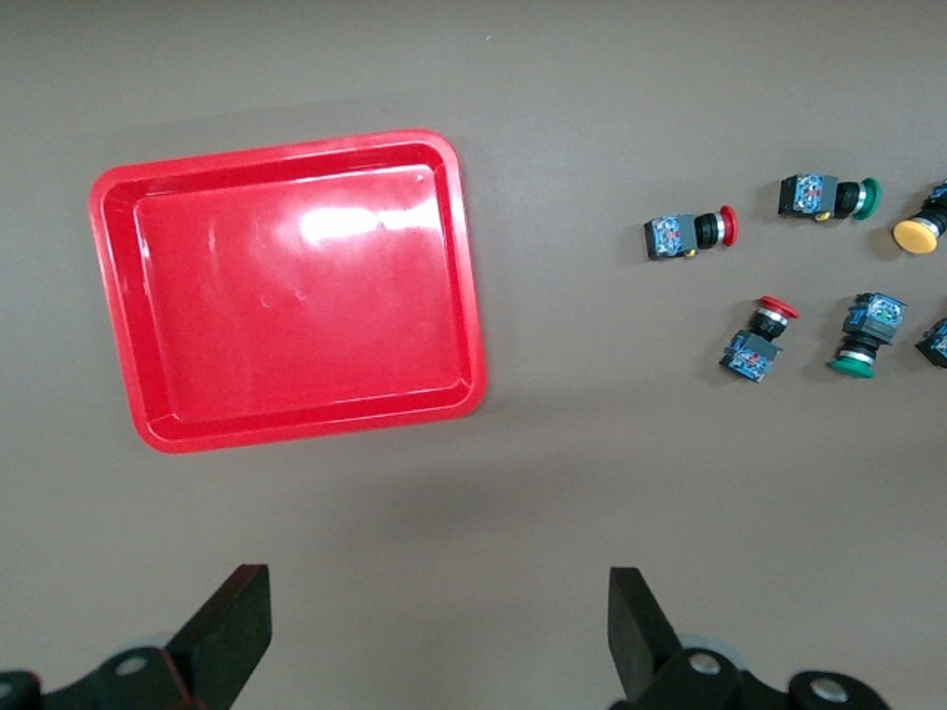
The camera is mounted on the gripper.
lateral delta fingertips to the red tray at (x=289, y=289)
Report lengths in centimeters.

17 centimetres to the left.

For the hand to aim right at the red tray, up or down according to its camera?

Up.

Work out how far the red tray is from the camera's viewpoint. Report lengths in centimeters.

54 centimetres.

